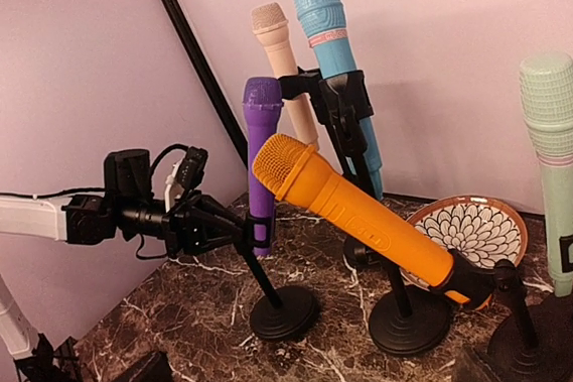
If I nudge the microphone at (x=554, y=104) horizontally to increase its separation from the gripper, does it move left or right?
1: right
2: left
1
Annotating this image, I draw a line starting at the microphone and ending at the gripper. Does it head right or left?
1: left
2: right
1
